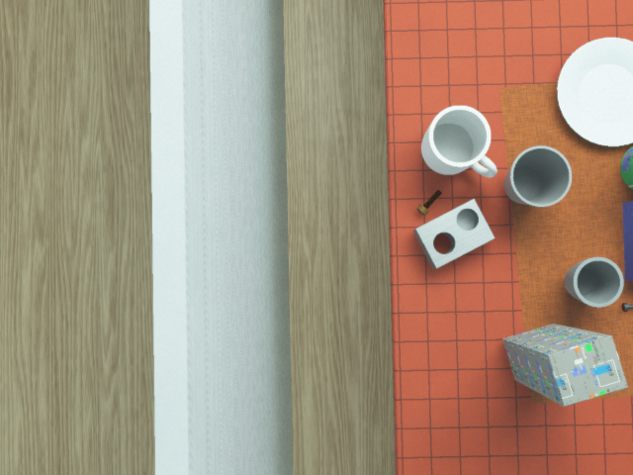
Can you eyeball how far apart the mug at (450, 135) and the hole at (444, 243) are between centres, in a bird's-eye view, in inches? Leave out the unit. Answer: 5.0
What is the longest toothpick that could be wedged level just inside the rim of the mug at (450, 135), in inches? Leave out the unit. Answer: 2.6
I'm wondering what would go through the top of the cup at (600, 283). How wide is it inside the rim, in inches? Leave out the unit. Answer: 2.1
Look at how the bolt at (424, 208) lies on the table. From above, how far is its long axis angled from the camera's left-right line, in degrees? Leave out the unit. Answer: 47
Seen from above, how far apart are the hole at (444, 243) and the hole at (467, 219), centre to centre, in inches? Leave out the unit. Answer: 1.7
